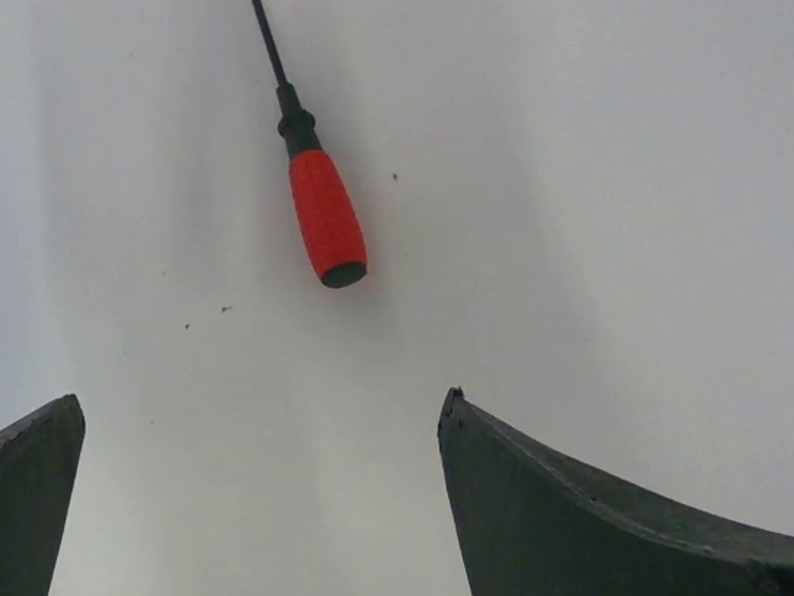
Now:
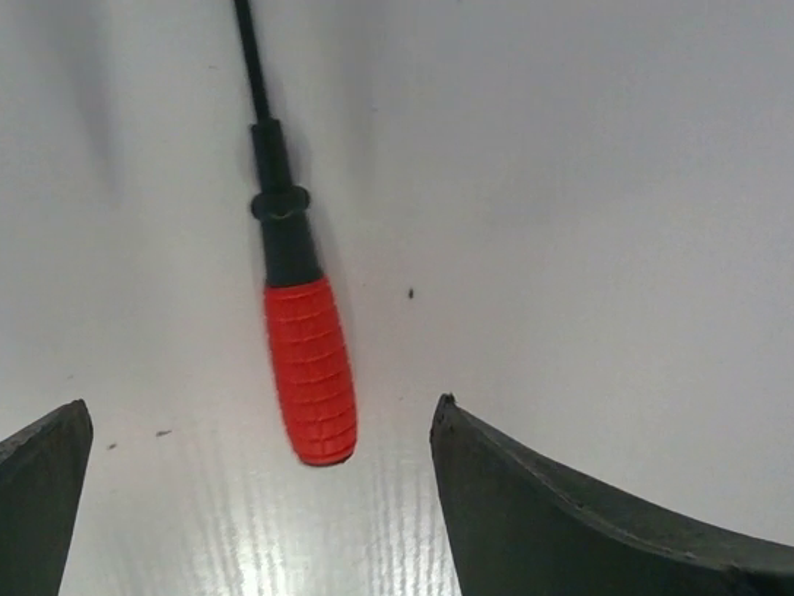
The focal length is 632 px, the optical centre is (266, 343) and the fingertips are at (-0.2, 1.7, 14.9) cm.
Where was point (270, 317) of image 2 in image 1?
[292, 179]
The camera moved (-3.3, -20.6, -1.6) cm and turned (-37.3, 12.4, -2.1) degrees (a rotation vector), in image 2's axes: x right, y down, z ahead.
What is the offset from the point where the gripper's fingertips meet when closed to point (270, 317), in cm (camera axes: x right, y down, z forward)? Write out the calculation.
Match in image 1: (292, 179)
Lens distortion: small
Corrected for the turn = (292, 179) rotated by (37.3, -12.4, 2.1) degrees = (143, -475)
Disparity in y = -475 − 317 = -792 px
Pixels from centre = -475 − 343 = -818 px
Depth = (focal length × move down − pixels from centre × move ahead) ÷ disparity = (632 × (-20.6) − (-818) × (-1.6)) ÷ (-792) = (-13019.2 − 1308.8) ÷ (-792) = -14328 ÷ (-792) = 18.1 cm
Right of the camera = (x − centre x) × depth ÷ focal length = (270 − 266) × 18.1 ÷ 632 = 0.1 cm
Down from the camera = (y − centre y) × depth ÷ focal length = (317 − 343) × 18.1 ÷ 632 = -0.7 cm
Offset = (right, down, depth) − fingertips = (0.1, -0.7, 18.1) − (-0.2, 1.7, 14.9) = (0.3, -2.4, 3.2) cm
Would the fingertips close on that exact spot? no
